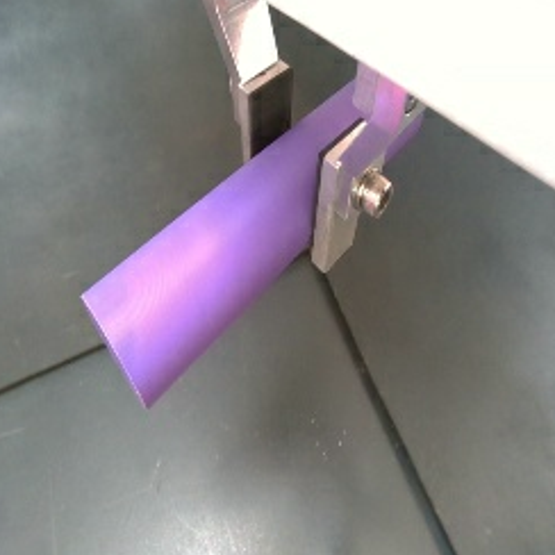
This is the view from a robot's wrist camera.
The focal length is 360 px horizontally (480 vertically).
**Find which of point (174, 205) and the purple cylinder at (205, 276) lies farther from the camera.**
point (174, 205)

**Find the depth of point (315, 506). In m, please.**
0.256 meters

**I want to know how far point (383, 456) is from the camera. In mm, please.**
271 millimeters

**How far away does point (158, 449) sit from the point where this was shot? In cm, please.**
27.0 centimeters

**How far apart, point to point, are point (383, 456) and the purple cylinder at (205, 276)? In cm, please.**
21.2 centimeters

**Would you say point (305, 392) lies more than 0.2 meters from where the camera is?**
yes

